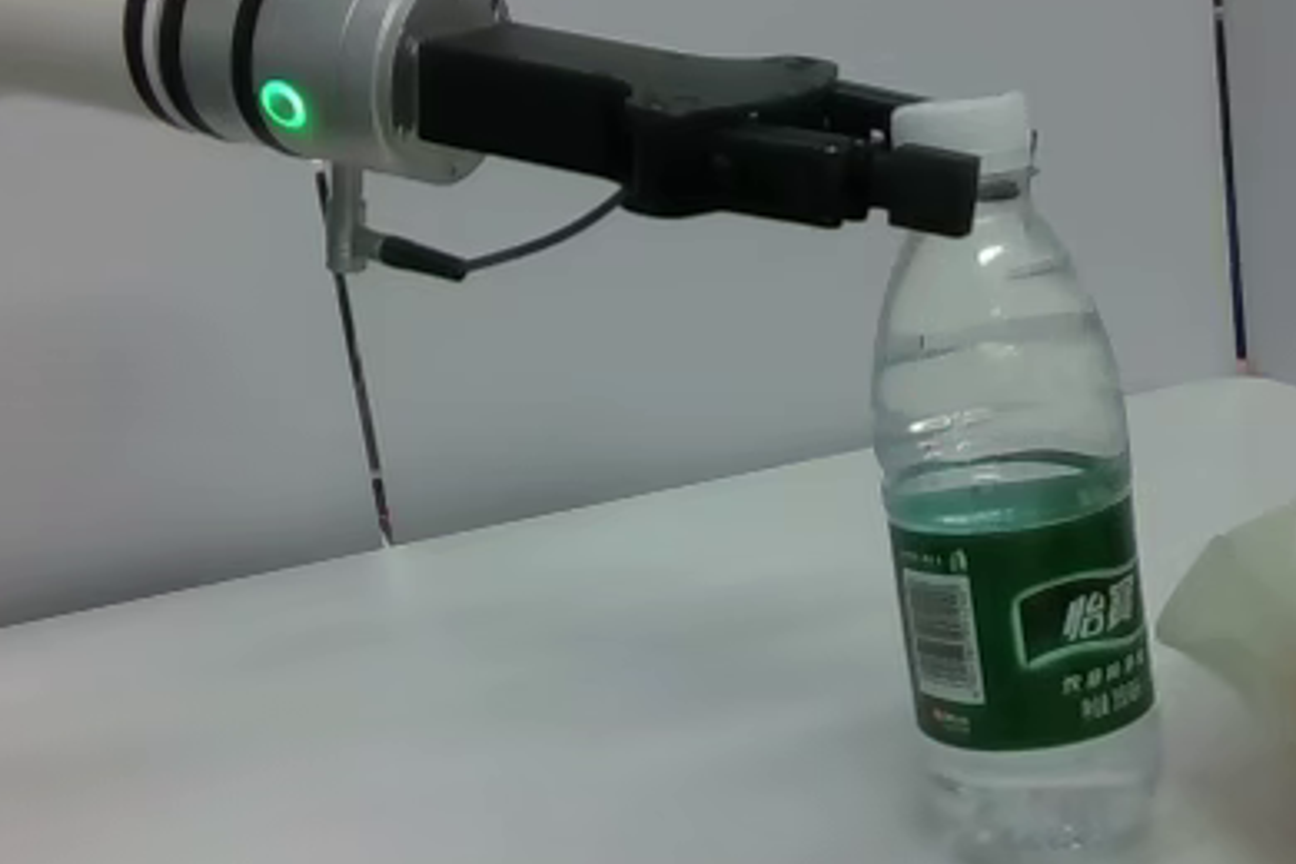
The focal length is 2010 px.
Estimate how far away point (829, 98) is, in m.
0.481
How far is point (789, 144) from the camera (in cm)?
45.1
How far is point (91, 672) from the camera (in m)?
0.727
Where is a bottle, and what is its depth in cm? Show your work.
Location: (1001, 443)
Edges: (884, 504), (1128, 477)
Apparent size = sqrt((1128 - 884)**2 + (504 - 477)**2) = 245 px
Real size ~ 5.9 cm
Depth = focal length * real size / apparent size = 2010 * 5.9 / 245 = 48.4 cm
